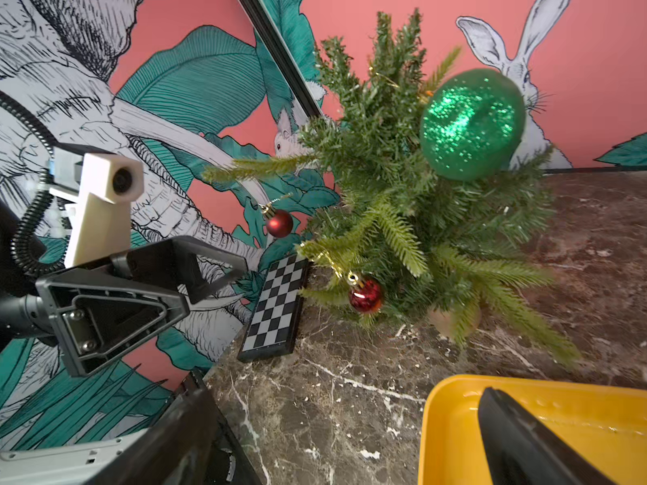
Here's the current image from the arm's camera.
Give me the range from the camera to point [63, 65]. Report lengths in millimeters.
527 millimeters from the camera.
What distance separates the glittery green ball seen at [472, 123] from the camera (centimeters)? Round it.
That's 14 centimeters.
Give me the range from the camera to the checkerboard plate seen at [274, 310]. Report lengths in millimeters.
Its depth is about 663 millimeters.
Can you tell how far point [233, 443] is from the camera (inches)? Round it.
Approximately 20 inches.
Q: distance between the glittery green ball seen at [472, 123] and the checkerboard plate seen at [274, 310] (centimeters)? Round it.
Roughly 60 centimeters.
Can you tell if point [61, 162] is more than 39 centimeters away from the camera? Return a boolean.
false
